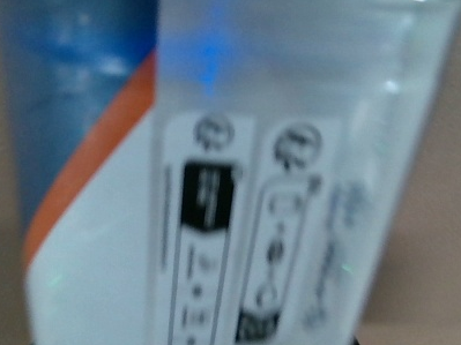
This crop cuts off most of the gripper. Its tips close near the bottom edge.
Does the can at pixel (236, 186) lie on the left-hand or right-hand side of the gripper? Right, I think.
